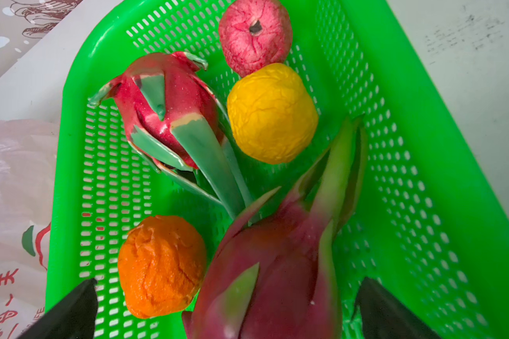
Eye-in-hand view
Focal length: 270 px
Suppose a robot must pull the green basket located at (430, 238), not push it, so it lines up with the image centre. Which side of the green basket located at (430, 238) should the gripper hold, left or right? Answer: left
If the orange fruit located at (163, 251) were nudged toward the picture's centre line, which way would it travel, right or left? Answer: right
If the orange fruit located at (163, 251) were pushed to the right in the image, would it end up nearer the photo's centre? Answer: yes
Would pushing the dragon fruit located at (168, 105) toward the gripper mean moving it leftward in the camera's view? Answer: no
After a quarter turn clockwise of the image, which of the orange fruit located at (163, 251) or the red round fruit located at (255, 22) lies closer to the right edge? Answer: the red round fruit
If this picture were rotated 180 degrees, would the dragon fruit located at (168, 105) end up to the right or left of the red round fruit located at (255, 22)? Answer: right
